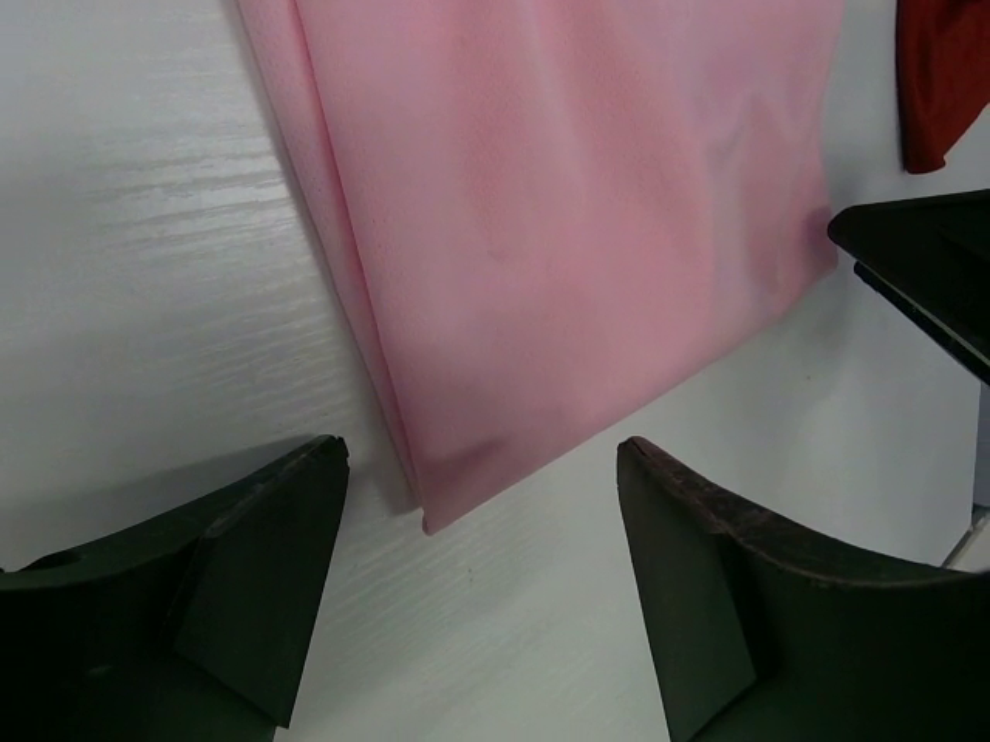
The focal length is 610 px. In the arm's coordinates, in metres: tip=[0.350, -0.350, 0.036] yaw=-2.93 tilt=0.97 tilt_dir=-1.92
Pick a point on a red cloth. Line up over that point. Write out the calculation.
Red cloth: pixel (944, 34)
Going straight down, the gripper lands at: (446, 436)
Offset right in the image ~ 0.315 m
Offset up in the image ~ 0.179 m
Image right, in the arm's axes = (cos(yaw), sin(yaw)) = (cos(-2.93), sin(-2.93)) = (-0.978, -0.210)
Image up, in the arm's axes = (-sin(yaw), cos(yaw)) = (0.210, -0.978)
Move = offset right * image right + offset up * image up = 0.315 * (-0.978, -0.210) + 0.179 * (0.210, -0.978) = (-0.270, -0.241) m
New position = tip + move = (0.350, -0.350) + (-0.270, -0.241) = (0.080, -0.591) m
Length of the move = sqrt((-0.270)**2 + (-0.241)**2) = 0.362 m
Already lined up (within 0.02 m)? 0.362 >= 0.02, so no
